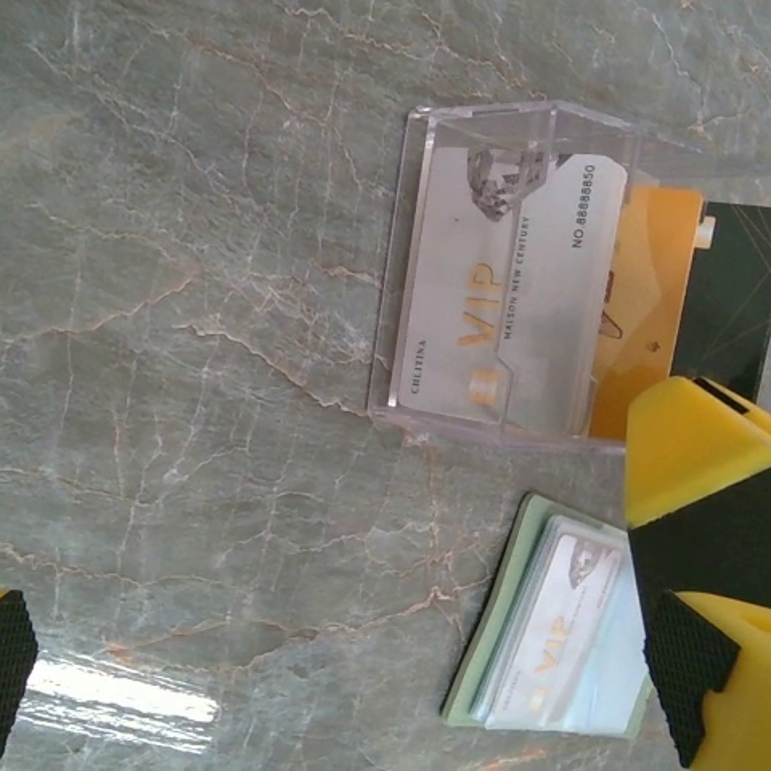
gap between jaw tips and the whitish credit card near <556, 627>?
About 22.6 cm.
gap between jaw tips and the sage-green card holder near <481, 669>?
About 20.6 cm.
